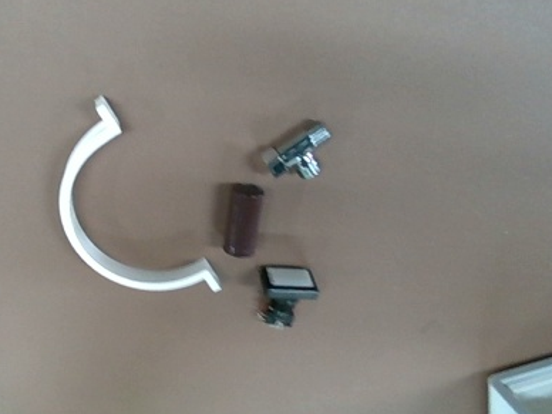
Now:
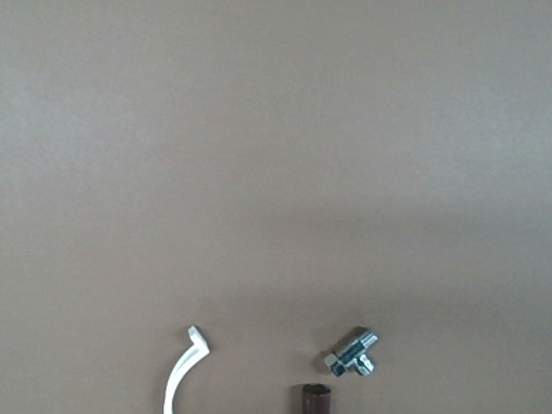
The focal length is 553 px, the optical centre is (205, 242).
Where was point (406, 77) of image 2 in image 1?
out of view
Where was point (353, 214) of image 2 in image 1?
out of view
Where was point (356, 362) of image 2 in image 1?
[299, 161]
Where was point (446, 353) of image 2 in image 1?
[402, 162]
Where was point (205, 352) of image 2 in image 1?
[116, 131]
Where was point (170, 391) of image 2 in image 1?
[69, 176]
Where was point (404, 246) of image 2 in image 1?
[384, 20]
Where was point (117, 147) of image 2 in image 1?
out of view
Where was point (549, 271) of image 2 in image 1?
[544, 76]
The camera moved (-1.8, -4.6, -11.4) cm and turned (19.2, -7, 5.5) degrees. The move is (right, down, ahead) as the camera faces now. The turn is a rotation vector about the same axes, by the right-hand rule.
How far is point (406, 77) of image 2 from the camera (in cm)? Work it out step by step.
In image 1: out of view, so can't triangulate
Depth by eye ≈ 54.9 cm
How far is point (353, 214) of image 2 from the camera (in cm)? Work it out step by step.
In image 1: out of view, so can't triangulate
Depth by eye ≈ 56.7 cm
